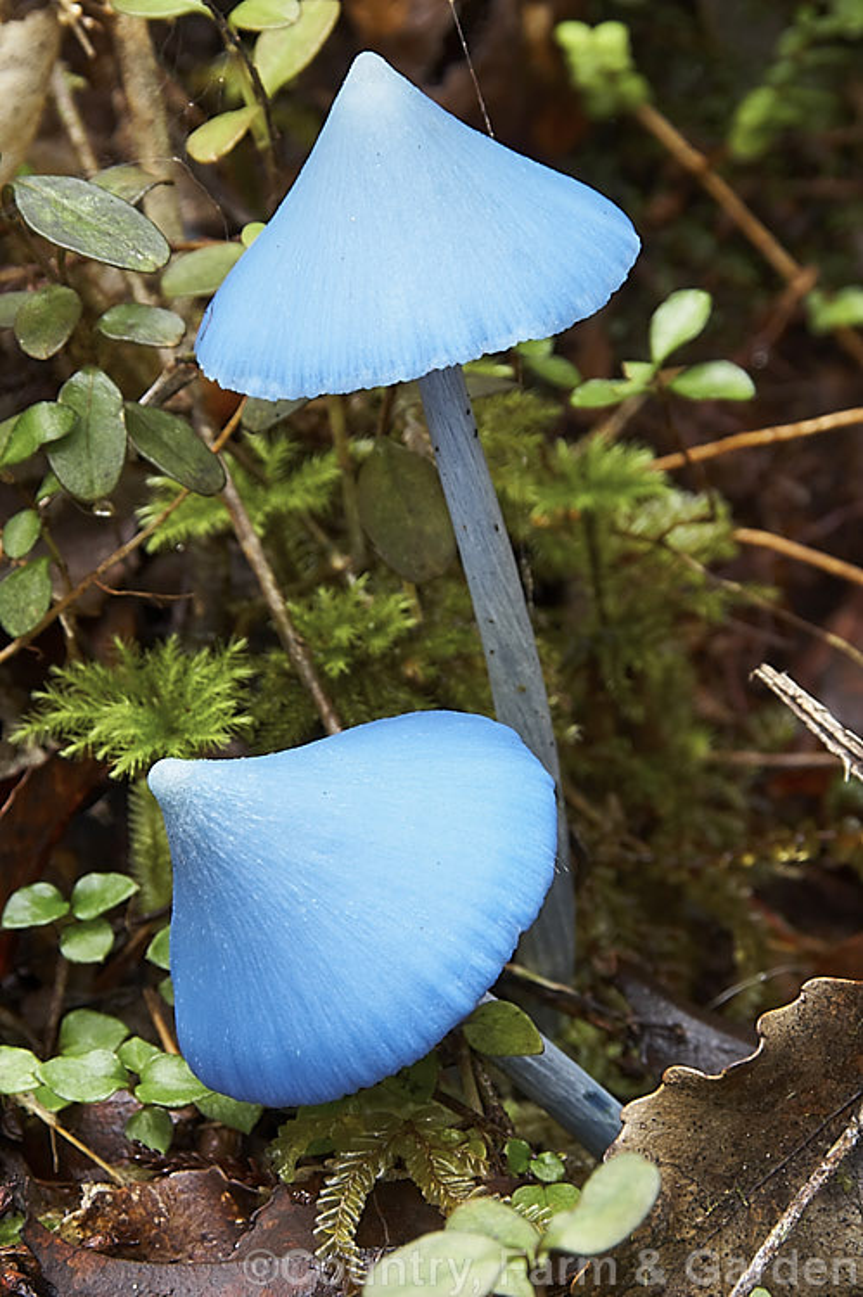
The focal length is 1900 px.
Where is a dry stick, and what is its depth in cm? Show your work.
Position in the image: (279, 607)
Opposite edges: (225, 483), (334, 732)
Apparent span = sqrt((334 - 225)^2 + (732 - 483)^2) = 272 px
Physical span: about 2.3 cm
Depth = focal length * physical span / apparent span = 1900 * 2.3 / 272 = 16.1 cm
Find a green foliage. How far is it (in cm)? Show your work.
Position in the image: (144, 704)
Opposite edges: (19, 727), (246, 689)
Apparent span = sqrt((246 - 19)^2 + (727 - 689)^2) = 230 px
Physical span: about 1.9 cm
Depth = focal length * physical span / apparent span = 1900 * 1.9 / 230 = 15.7 cm
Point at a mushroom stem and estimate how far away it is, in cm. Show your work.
Position in the image: (502, 630)
Opposite edges: (445, 370), (569, 972)
Apparent span = sqrt((569 - 445)^2 + (972 - 370)^2) = 615 px
Physical span: about 4.8 cm
Depth = focal length * physical span / apparent span = 1900 * 4.8 / 615 = 14.8 cm
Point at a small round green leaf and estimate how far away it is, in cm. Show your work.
Position in the image: (90, 222)
Opposite edges: (12, 185), (168, 256)
Apparent span = sqrt((168 - 12)^2 + (256 - 185)^2) = 171 px
Physical span: about 1.3 cm
Depth = focal length * physical span / apparent span = 1900 * 1.3 / 171 = 14.4 cm
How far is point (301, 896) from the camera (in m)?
0.12
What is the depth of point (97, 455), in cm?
14.6
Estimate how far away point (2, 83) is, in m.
0.15
